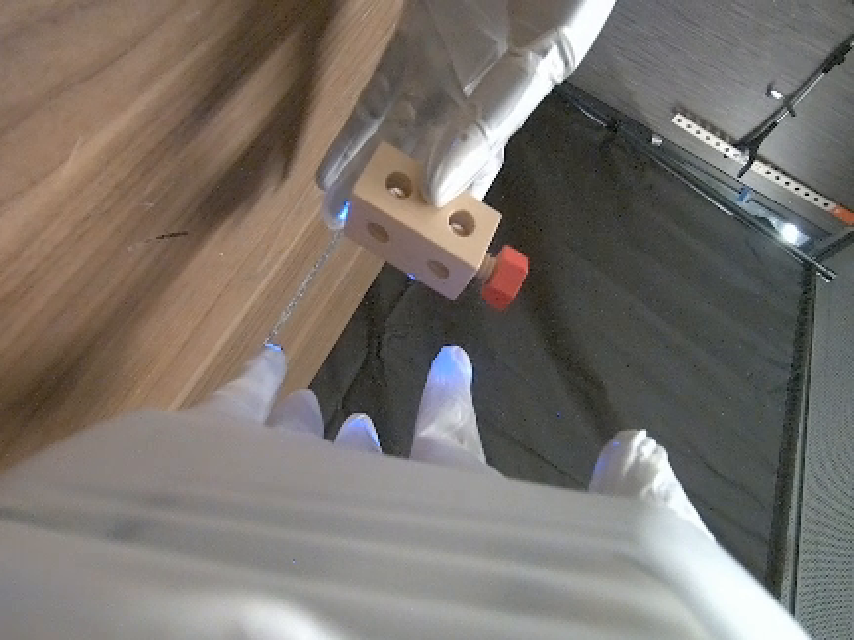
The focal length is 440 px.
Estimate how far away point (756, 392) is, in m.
0.85
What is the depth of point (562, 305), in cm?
81.9
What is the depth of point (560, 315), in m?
0.81
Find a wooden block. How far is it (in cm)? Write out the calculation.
Position in the image: (427, 238)
Edges: (357, 184), (481, 260)
Apparent size = √((481 − 357)² + (260 − 184)²) = 145 px
True size ≈ 6.2 cm
Distance = focal length × true size ÷ apparent size = 440 × 6.2 ÷ 145 = 18.8 cm
